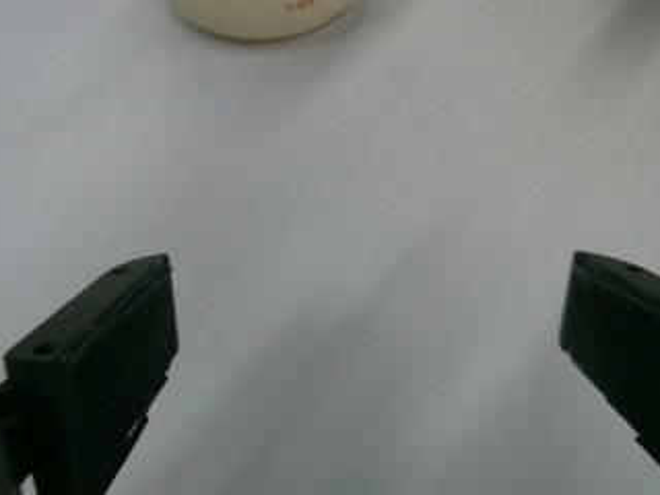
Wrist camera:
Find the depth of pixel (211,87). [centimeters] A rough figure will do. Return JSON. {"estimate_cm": 19}
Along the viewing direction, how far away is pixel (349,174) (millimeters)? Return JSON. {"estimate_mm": 168}
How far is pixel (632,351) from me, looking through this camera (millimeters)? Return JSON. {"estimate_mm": 75}
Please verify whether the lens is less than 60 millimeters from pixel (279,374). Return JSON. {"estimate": false}
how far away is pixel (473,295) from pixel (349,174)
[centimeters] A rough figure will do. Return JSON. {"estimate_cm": 6}
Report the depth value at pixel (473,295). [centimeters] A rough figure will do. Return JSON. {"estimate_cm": 15}
